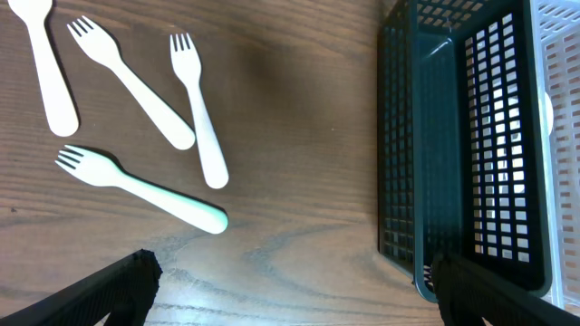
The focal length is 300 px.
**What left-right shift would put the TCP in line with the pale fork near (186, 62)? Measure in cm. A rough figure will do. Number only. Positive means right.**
-10

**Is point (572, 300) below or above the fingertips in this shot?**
below

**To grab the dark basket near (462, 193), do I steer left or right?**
right

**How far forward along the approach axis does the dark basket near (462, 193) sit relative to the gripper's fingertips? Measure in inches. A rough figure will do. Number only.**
8

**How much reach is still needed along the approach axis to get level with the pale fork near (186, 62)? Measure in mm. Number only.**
229

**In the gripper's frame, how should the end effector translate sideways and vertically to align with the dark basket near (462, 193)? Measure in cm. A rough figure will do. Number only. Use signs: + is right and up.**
(19, -10)

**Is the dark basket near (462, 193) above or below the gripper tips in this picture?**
above

